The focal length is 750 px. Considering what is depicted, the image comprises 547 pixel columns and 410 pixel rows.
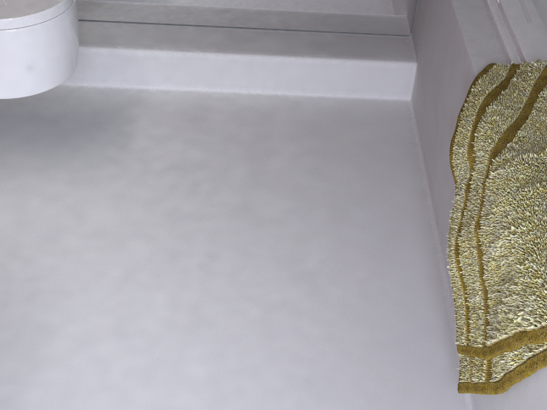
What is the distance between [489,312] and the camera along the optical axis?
126cm

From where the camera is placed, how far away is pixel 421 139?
2133mm

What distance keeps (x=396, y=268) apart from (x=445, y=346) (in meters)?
0.25

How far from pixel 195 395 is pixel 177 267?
1.19ft

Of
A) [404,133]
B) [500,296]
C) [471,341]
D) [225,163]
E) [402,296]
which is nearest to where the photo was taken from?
[500,296]

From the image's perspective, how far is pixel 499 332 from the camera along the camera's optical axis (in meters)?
1.17

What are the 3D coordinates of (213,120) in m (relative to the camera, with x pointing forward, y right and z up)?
(2.21, -0.17, 0.24)

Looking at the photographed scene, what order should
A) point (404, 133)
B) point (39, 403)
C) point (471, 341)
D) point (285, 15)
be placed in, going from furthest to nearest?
point (285, 15) > point (404, 133) > point (39, 403) > point (471, 341)

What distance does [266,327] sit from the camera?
161 cm

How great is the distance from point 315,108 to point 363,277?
28.1 inches

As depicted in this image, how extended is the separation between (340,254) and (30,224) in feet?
2.46

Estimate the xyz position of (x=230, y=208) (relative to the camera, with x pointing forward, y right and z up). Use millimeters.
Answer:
(1906, -109, -10)

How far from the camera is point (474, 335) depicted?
4.28 feet

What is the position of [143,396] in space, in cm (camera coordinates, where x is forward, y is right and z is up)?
(146, -25, -37)

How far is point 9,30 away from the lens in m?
1.72

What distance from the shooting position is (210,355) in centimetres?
154

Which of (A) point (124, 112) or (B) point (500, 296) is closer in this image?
(B) point (500, 296)

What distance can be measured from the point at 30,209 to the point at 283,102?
0.82 meters

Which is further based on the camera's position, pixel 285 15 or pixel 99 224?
pixel 285 15

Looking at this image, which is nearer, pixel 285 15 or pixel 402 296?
pixel 402 296

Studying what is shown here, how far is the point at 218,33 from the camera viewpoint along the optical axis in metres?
2.35

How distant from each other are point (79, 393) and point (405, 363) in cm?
66

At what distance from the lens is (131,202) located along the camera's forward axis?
1917mm
